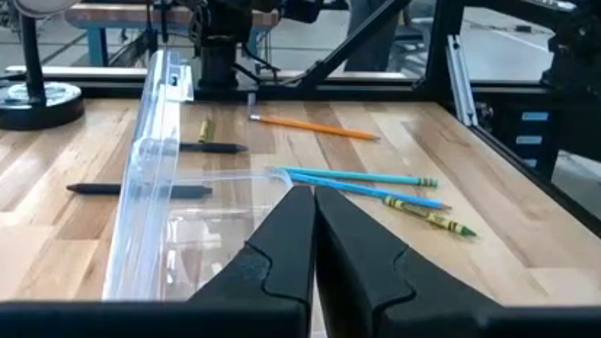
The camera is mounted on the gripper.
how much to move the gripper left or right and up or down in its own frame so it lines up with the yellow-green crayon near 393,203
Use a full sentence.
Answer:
In the tool frame, pointing the fingers straight at the yellow-green crayon near 393,203 calls for a shift of 10.6 centimeters right and 17.4 centimeters down.
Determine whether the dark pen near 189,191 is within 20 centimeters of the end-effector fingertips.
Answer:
no
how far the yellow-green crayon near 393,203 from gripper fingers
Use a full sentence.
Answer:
The straight-line distance between the gripper tips and the yellow-green crayon near 393,203 is 37.9 centimeters.
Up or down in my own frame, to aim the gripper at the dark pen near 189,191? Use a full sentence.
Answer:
For pointing at the dark pen near 189,191, the required vertical shift in the gripper's frame is down.
